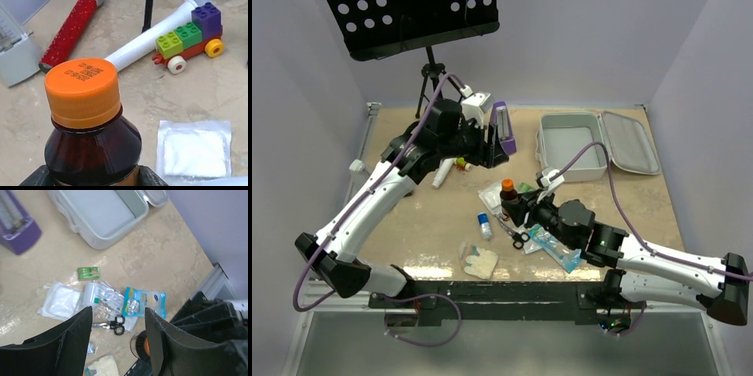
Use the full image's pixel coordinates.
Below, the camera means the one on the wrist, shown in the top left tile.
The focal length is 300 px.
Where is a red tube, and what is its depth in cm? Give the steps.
Pixel: (72, 24)
Endpoints: (64, 23), (82, 34)
Size in the image = √((82 - 64)² + (34 - 23)²) = 21 px
Physical size ≈ 4.0 cm
Depth = focal length · physical size / size in the image = 300 · 4.0 / 21 = 57.1 cm
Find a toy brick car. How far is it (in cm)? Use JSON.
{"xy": [188, 39], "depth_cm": 44.8}
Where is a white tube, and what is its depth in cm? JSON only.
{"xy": [143, 41], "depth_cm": 49.1}
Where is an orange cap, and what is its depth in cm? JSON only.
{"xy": [83, 98], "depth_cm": 10.7}
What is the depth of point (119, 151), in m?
0.123
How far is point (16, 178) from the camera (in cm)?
46.7
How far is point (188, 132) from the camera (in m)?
0.398
